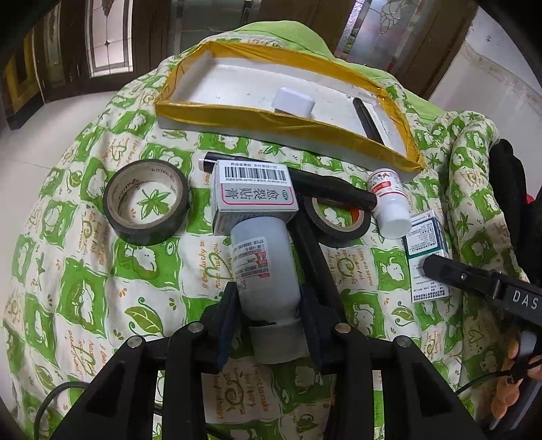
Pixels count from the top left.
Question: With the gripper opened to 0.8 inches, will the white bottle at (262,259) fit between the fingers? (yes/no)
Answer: no

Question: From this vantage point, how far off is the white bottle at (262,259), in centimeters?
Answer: approx. 10.3 centimeters

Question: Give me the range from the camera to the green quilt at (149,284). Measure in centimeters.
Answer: approx. 10.2 centimeters

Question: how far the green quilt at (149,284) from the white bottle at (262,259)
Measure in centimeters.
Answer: approx. 6.7 centimeters

